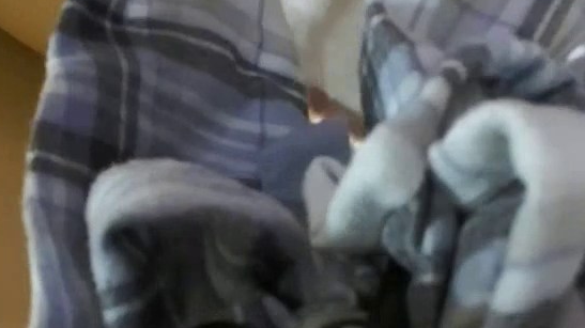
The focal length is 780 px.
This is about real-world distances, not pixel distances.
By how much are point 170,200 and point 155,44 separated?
0.047 m

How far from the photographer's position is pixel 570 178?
0.372ft

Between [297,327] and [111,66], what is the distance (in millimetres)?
67

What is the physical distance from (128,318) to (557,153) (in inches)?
2.88

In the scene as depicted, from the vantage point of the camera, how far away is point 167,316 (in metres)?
0.133

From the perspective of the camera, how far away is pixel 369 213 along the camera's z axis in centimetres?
13.0

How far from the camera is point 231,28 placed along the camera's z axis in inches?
6.74

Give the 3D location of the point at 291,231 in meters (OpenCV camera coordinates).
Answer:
(0.000, 0.012, 0.138)

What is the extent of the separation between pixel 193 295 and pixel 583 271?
6.5cm

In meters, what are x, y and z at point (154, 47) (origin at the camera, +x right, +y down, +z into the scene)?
(-0.028, -0.024, 0.165)

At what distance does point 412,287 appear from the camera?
12.6 centimetres

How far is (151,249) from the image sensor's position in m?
0.133

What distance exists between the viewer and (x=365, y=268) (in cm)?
13.6

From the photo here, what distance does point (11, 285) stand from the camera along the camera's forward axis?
1.281 metres

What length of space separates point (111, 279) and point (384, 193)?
4.7 cm

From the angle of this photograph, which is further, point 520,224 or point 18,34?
point 18,34

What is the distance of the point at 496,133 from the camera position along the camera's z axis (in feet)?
0.392

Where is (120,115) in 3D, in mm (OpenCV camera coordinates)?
(-34, -9, 159)

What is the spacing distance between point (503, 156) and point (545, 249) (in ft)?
0.053
